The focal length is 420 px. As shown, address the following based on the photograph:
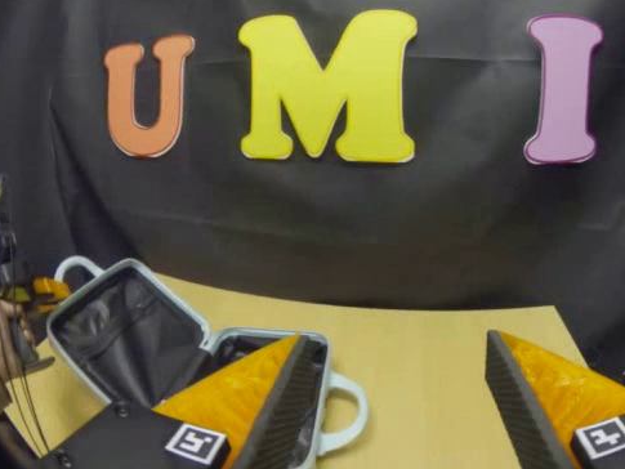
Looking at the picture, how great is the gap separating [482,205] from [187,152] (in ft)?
2.207

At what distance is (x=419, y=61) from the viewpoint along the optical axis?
2.355 feet

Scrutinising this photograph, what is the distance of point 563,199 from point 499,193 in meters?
0.147

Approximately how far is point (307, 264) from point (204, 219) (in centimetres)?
27.9

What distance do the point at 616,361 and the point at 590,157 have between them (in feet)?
2.212

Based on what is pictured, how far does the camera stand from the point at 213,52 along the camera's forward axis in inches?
33.00

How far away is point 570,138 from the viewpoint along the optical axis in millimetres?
696

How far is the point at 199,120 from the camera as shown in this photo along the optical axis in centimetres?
90.9

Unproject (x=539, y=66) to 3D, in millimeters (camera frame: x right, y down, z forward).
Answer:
(422, -361, 660)

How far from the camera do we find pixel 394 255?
900mm

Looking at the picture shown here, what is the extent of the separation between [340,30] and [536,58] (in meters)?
0.390

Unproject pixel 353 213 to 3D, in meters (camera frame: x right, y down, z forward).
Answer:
(0.085, -0.051, 0.870)

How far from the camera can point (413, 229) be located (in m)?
0.858

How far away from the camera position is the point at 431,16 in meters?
0.675

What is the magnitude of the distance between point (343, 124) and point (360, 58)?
0.496 ft

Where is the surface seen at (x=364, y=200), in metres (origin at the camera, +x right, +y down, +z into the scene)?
(0.105, -0.080, 0.853)

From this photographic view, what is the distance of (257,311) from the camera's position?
3.218ft

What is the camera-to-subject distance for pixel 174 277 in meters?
1.120
